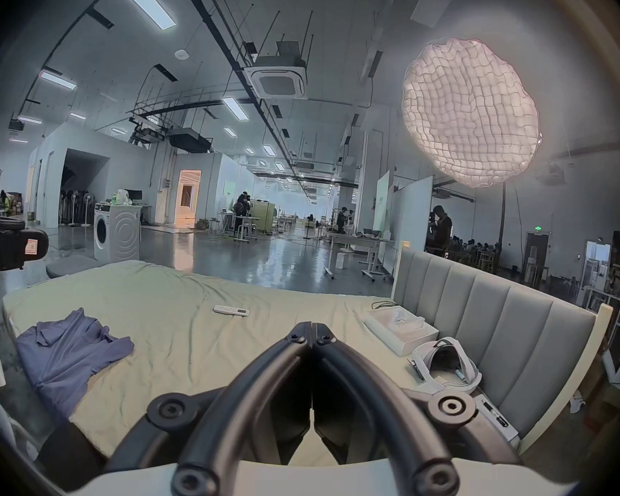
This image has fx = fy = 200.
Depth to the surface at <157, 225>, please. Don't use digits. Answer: Six hundred fourteen centimetres
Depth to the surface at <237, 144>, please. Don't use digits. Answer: Seven hundred eleven centimetres
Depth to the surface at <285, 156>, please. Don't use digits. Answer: Seven hundred fifteen centimetres
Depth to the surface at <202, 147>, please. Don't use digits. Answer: Six hundred twenty-three centimetres
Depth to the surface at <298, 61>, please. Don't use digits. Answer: Two hundred thirty-eight centimetres
